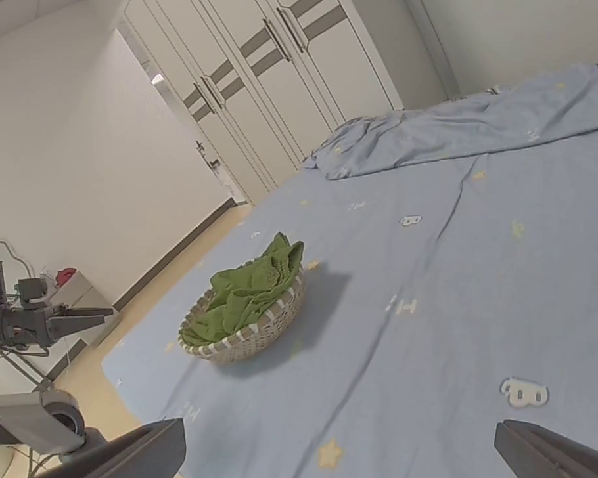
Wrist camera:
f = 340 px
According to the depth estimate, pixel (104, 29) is 3.08 metres from the camera.
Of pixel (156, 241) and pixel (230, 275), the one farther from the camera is pixel (156, 241).
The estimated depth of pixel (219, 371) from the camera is 0.61 metres.
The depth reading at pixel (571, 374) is 0.26 metres.
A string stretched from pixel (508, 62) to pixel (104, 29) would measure 3.79 metres.
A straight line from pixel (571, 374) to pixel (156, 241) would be 3.60 metres long.
